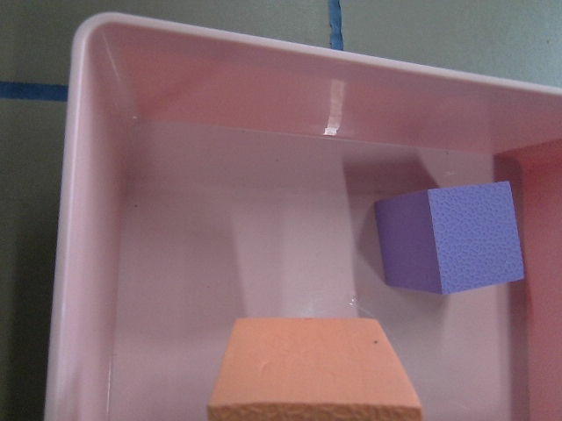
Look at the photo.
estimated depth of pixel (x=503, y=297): 31 centimeters
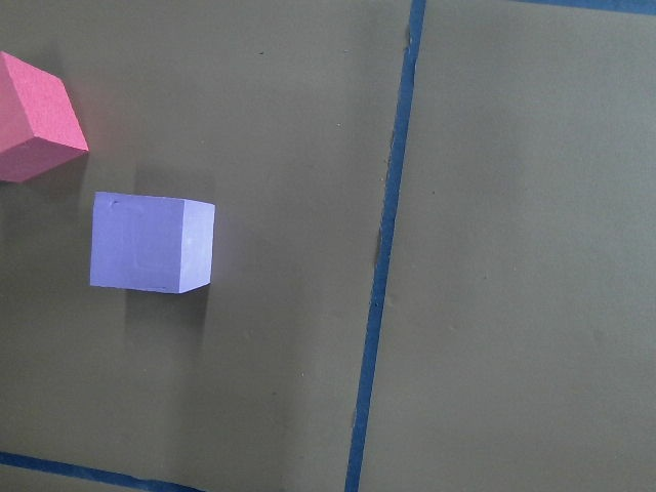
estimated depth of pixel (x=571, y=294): 34 centimeters
